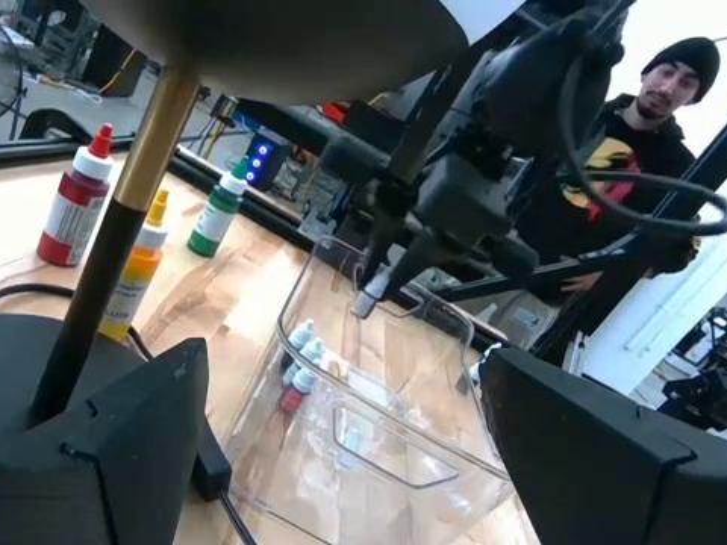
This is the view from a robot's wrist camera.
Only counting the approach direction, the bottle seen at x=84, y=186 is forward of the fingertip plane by 296 millimeters.
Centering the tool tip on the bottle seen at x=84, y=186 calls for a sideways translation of 189 millimeters left.
